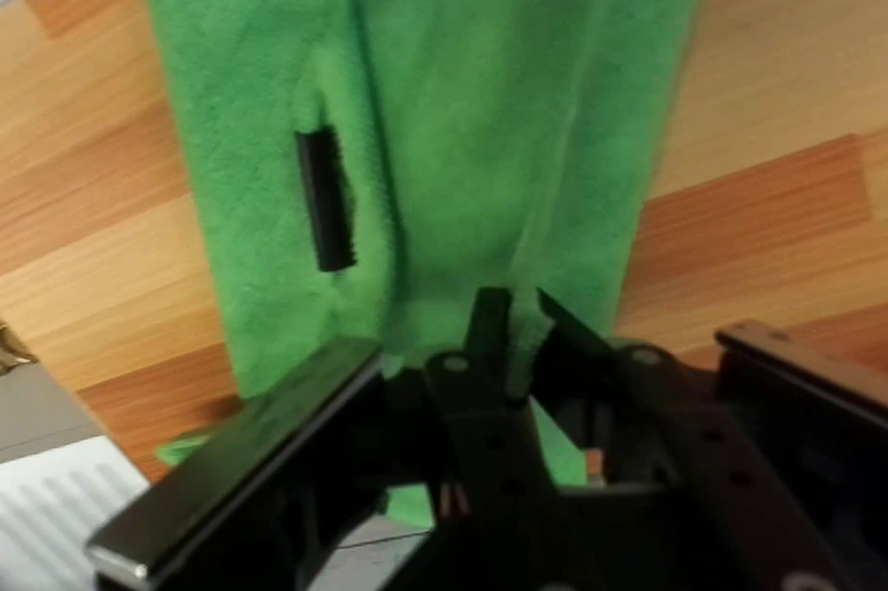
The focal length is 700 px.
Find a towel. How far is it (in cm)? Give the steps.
Pixel: (460, 38)
Endpoints: (183, 154), (653, 154)
Apparent size = 653 − 183 = 470 px
Physical size ≈ 13.8 cm
Depth = focal length × physical size / apparent size = 700 × 13.8 / 470 = 20.6 cm
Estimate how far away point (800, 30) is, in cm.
18.2
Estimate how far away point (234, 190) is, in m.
0.218
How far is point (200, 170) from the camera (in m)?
0.216
